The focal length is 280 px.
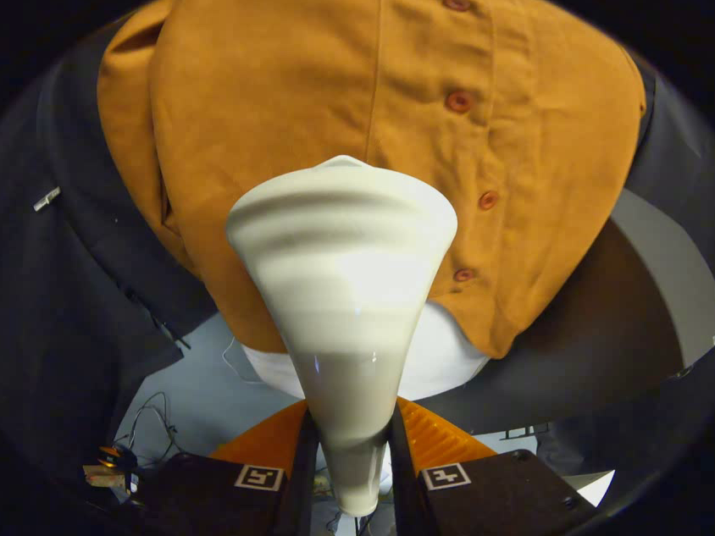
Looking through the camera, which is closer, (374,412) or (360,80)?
(374,412)

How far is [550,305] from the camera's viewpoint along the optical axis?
23.9 cm

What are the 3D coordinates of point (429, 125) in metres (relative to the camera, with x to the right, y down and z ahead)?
(0.044, -0.101, 0.145)

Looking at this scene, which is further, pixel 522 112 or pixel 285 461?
pixel 522 112

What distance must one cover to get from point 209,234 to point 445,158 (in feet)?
0.542

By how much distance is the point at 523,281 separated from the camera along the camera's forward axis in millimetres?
215

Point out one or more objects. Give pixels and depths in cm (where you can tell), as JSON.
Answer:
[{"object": "grey panel", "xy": [670, 283]}, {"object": "orange-brown buttoned shirt", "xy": [331, 88], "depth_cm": 12.7}, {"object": "white cone-shaped garment steamer", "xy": [344, 308]}, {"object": "dark garment", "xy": [60, 283]}]

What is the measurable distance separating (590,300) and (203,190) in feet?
1.113

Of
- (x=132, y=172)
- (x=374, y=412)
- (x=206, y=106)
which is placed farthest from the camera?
(x=132, y=172)

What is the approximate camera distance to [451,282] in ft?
0.679

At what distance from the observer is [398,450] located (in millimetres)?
83

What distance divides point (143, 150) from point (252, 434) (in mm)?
216

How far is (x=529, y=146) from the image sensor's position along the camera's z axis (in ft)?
0.496

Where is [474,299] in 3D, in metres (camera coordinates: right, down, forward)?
(0.102, 0.030, 0.224)

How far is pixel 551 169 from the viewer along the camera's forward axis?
16.2cm

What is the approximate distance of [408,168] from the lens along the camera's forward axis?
158mm

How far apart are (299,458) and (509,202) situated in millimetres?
217

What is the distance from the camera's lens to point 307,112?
13.8 cm
